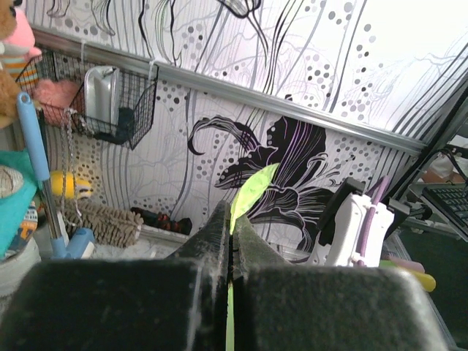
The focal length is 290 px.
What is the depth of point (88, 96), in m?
0.55
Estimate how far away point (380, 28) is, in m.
0.57
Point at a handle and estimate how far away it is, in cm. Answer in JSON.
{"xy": [26, 110], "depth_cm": 45.4}
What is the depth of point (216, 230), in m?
0.10
